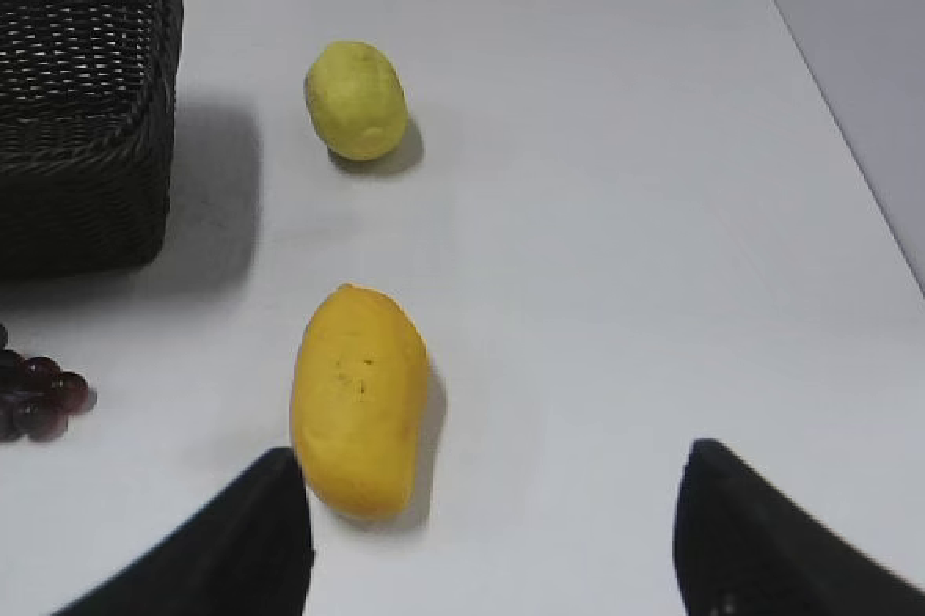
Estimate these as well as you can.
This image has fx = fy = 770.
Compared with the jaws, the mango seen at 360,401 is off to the left.
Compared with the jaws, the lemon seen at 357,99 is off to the left.
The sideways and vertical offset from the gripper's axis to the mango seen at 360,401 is 5 centimetres to the left and 7 centimetres down.
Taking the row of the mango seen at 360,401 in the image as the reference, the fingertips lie below it.
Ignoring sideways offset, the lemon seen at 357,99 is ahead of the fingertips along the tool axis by 35 centimetres.
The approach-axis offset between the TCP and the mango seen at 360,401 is 17 centimetres.
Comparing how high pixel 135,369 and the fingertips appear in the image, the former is higher.
